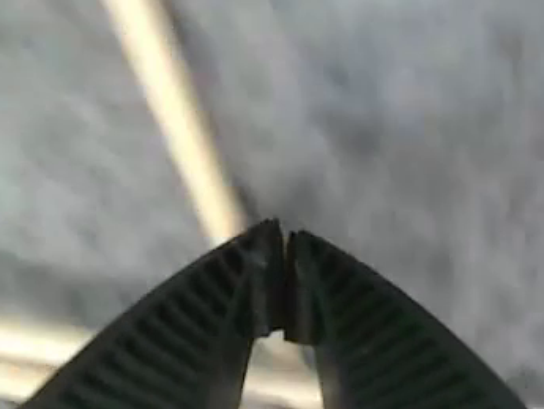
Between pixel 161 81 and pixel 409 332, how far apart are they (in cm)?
5.5

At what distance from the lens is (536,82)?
119 millimetres

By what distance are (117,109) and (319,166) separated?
1.39 inches

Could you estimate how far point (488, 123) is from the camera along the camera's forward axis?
0.400 ft

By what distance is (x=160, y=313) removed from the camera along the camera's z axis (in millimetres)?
107

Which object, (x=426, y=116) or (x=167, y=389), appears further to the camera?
(x=426, y=116)

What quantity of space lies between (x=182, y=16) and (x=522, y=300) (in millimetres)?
83

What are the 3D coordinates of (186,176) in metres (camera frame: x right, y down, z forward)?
(-0.015, -0.005, 0.124)

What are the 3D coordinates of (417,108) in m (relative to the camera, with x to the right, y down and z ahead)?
(0.025, -0.016, 0.120)

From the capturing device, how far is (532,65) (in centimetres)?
11.8

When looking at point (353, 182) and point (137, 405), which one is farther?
point (353, 182)

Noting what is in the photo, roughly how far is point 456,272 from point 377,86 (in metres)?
0.04

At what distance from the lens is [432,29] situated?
4.50 inches

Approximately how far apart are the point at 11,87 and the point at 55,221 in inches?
0.96

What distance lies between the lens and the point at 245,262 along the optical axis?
118 mm

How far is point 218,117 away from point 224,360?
0.04 m

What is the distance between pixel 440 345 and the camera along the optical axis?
10.0 centimetres

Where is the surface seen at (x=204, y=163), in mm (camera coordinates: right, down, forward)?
(-12, -7, 124)

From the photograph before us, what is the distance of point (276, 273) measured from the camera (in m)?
0.12

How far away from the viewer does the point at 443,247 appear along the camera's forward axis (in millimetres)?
132
